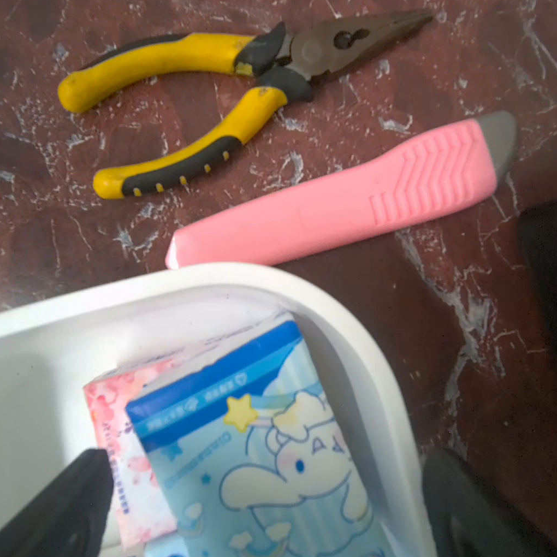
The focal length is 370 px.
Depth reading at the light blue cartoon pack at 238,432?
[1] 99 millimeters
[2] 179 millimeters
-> 1
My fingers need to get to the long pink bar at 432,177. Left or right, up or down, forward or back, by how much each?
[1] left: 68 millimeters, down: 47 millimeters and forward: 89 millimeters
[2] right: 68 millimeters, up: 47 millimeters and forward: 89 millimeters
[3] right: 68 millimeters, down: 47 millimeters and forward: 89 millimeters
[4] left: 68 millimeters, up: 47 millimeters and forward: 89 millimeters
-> 2
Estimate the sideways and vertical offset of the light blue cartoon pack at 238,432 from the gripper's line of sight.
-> left: 8 millimeters and up: 5 millimeters
